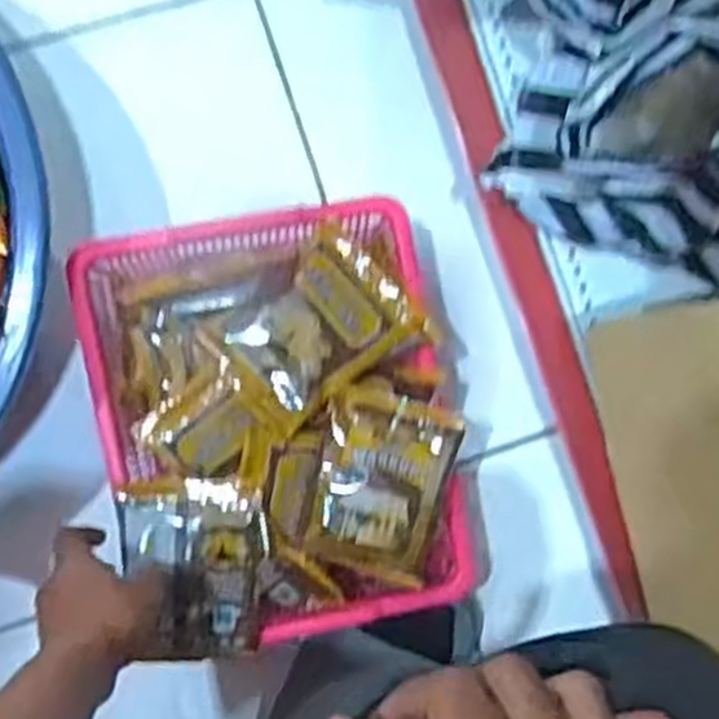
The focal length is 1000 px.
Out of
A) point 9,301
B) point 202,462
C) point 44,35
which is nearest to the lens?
point 9,301

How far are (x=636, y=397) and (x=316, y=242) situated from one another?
249mm

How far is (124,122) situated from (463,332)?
0.302 m

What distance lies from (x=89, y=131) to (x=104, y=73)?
45 millimetres

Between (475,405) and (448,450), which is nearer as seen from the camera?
(448,450)

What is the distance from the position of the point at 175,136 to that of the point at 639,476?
0.435 m

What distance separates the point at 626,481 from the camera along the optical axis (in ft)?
1.962

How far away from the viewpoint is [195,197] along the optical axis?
0.784 metres

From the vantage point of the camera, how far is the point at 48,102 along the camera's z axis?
2.515 ft

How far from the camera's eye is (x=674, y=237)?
629 millimetres

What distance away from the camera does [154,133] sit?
78.2 centimetres

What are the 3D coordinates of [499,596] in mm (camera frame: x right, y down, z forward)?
(113, 192, 791)

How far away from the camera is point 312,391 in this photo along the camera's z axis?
0.675 m

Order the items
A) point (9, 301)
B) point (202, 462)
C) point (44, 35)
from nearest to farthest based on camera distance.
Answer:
point (9, 301) < point (202, 462) < point (44, 35)

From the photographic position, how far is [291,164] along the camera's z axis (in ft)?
2.573

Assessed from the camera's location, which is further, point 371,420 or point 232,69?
point 232,69

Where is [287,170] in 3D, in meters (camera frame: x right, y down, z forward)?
(-0.054, -0.144, 0.784)

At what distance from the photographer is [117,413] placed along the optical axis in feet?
2.307

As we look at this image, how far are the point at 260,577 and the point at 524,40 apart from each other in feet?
1.332

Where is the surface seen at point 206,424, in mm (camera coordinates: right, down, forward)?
(-102, 44, 679)

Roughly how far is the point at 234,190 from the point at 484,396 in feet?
0.820

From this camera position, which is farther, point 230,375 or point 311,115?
point 311,115

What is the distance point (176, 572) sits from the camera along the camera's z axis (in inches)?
26.49
